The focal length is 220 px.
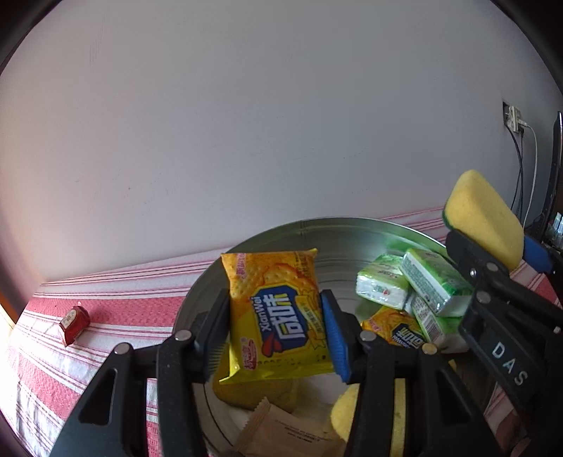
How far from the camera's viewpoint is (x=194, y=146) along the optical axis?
257mm

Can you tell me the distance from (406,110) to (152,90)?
37.9 cm

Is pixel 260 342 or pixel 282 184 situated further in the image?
pixel 282 184

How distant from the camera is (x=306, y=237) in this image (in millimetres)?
240

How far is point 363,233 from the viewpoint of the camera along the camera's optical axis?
227 mm

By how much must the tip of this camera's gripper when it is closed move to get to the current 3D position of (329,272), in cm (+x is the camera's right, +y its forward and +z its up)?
(6.1, 11.9, -0.1)

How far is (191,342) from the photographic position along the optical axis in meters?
0.071

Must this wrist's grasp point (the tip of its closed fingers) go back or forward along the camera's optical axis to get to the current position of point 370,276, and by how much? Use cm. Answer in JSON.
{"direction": "forward", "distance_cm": 4.4}

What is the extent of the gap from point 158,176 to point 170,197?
0.038 m

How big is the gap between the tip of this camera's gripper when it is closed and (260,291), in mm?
41

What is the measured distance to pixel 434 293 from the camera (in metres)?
0.119

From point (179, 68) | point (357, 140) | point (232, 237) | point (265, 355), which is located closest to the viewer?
point (265, 355)

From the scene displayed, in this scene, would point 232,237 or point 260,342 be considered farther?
point 232,237

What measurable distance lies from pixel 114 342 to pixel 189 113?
1.028ft

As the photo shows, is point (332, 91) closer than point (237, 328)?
No

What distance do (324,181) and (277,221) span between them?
0.312ft

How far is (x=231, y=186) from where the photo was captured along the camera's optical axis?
0.295 meters

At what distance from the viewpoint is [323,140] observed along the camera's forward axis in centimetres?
27.3

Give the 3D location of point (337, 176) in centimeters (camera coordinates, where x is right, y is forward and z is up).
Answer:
(9.0, 30.6, 9.7)

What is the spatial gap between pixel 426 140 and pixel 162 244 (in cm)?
49.9

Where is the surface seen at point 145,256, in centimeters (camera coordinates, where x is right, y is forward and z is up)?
(-24.2, 34.2, -2.6)

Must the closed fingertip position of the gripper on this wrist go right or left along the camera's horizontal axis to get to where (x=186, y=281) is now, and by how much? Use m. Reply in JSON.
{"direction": "left", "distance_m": 0.130}

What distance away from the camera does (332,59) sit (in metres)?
0.207

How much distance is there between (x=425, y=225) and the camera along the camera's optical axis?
31.5cm

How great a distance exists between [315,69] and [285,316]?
0.961 ft

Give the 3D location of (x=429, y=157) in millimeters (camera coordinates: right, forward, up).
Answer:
(277, 301, 155)

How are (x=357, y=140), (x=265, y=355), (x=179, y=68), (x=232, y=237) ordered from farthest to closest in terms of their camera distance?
(x=232, y=237)
(x=357, y=140)
(x=179, y=68)
(x=265, y=355)
